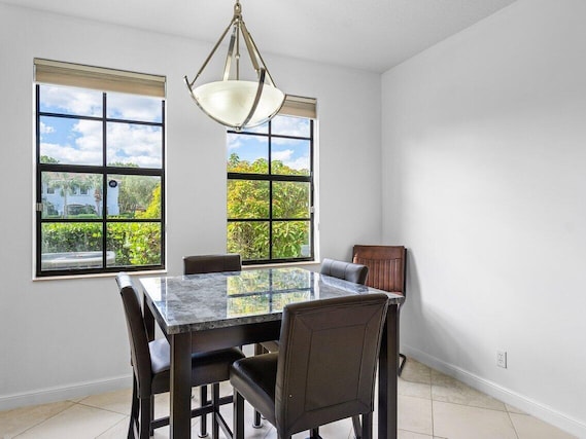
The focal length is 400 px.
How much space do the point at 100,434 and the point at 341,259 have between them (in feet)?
7.63

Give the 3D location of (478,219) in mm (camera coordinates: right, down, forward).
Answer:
(1355, 0, 2943)

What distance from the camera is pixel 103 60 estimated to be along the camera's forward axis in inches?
110

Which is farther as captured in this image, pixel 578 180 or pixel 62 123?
pixel 62 123

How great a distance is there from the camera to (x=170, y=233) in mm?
3009

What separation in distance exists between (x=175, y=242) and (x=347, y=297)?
6.35ft

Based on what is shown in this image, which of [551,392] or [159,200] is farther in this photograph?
[159,200]

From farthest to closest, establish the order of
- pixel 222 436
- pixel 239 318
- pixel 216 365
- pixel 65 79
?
1. pixel 65 79
2. pixel 222 436
3. pixel 216 365
4. pixel 239 318

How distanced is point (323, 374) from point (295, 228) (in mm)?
2201

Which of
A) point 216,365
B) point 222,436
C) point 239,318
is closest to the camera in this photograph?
point 239,318

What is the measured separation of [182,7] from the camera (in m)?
2.62

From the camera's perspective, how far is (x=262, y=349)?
257cm

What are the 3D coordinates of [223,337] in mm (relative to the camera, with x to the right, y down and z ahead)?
(-280, 479, 1592)

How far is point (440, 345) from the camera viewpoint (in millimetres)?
3290

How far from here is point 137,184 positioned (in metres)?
3.00

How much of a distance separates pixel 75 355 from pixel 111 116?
1.74 meters

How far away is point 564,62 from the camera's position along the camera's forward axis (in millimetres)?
2388

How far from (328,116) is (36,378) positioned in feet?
10.1

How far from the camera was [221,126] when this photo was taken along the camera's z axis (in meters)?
3.16

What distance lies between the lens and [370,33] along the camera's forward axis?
3.05m

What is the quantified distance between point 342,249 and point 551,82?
2.02m

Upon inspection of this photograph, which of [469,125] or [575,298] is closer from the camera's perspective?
[575,298]

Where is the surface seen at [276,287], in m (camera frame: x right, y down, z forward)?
(-0.09, 0.36, 2.10)
